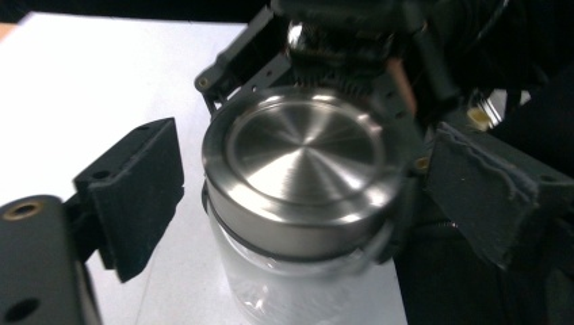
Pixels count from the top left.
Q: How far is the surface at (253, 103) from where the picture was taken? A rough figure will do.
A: 12cm.
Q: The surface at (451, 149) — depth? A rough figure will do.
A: 9cm.
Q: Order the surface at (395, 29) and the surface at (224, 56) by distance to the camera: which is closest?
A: The surface at (395, 29).
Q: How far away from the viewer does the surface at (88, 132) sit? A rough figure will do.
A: 32cm.
